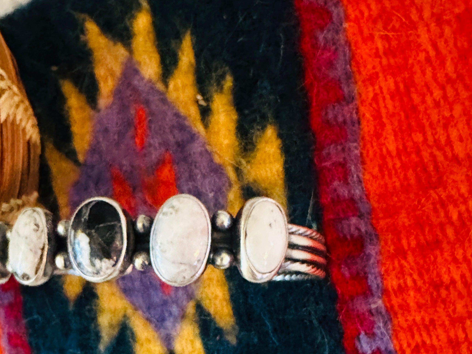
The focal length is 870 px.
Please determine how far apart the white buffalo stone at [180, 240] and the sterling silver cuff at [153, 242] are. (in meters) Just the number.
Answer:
0.005
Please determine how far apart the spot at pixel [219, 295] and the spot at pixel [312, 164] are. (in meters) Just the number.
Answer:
0.038
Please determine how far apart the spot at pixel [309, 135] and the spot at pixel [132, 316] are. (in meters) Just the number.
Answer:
0.063
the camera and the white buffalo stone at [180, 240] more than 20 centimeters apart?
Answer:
No.
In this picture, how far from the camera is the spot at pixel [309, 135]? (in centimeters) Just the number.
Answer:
19.1
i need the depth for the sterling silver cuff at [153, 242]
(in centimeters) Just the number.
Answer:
15.8
